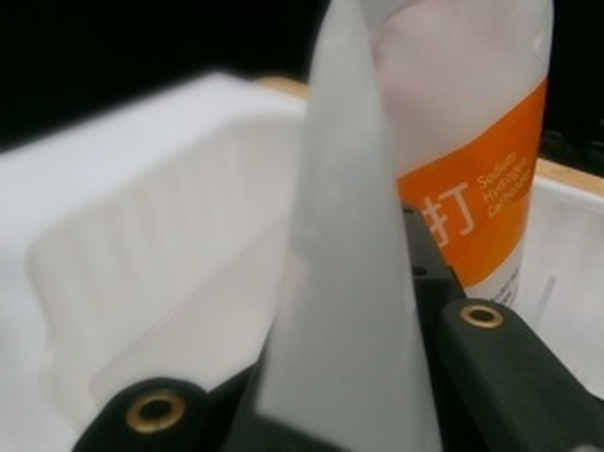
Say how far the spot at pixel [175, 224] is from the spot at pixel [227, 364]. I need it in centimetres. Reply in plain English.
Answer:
Just about 6.1 cm.
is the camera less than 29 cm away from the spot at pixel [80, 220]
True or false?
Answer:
true
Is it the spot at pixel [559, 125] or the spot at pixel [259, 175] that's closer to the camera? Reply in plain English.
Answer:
Pretty sure it's the spot at pixel [259, 175].
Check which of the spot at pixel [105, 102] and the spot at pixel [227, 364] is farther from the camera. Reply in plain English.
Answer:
It's the spot at pixel [105, 102].
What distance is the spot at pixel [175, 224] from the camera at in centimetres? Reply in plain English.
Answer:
I'd say 20.8 cm.
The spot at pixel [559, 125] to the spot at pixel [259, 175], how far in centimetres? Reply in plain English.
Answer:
The distance is about 159.4 cm.
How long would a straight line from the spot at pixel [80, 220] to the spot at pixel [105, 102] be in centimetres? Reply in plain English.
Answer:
About 95.0 cm.
